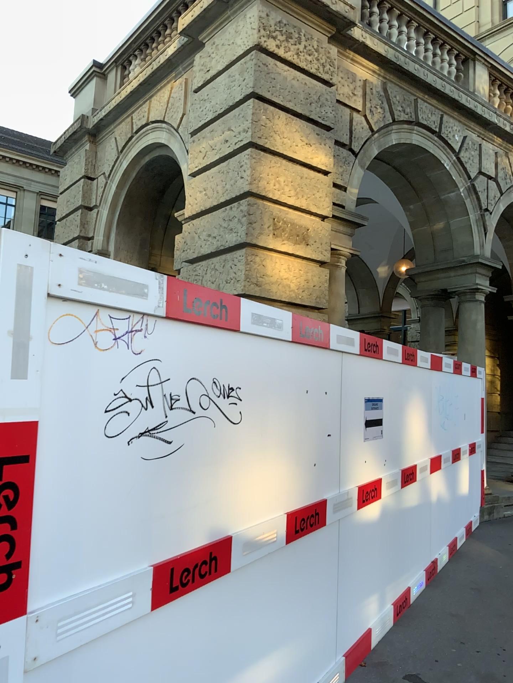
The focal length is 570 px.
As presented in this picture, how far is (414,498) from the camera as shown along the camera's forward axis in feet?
15.8

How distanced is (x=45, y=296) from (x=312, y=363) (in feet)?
5.91

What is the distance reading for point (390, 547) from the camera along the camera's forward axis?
434cm

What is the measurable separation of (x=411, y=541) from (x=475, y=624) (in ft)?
2.51

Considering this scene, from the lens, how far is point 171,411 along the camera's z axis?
2053 mm

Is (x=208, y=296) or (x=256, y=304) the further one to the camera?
(x=256, y=304)

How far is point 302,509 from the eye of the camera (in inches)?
117

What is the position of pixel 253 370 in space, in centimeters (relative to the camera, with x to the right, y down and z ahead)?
(-1, 17, 259)

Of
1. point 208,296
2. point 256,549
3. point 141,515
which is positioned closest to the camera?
point 141,515

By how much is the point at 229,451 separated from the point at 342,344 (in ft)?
4.17

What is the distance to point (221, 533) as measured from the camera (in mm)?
2342

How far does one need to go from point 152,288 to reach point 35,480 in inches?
28.3

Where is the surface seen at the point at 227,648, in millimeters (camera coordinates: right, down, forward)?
(-117, 1303, 2355)

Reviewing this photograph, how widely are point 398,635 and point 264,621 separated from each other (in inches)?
73.8

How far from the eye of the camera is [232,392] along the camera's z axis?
2432mm

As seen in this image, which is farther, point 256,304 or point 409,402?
point 409,402

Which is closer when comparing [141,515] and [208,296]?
[141,515]

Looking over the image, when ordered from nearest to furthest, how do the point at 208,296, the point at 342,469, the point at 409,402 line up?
the point at 208,296, the point at 342,469, the point at 409,402

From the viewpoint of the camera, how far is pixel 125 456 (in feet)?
6.05

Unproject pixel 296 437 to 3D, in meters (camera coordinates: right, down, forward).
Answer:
(0.21, 0.54, 2.95)

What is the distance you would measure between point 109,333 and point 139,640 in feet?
3.34

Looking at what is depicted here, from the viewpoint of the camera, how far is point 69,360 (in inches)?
65.0

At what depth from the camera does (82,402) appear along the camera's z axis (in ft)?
5.56
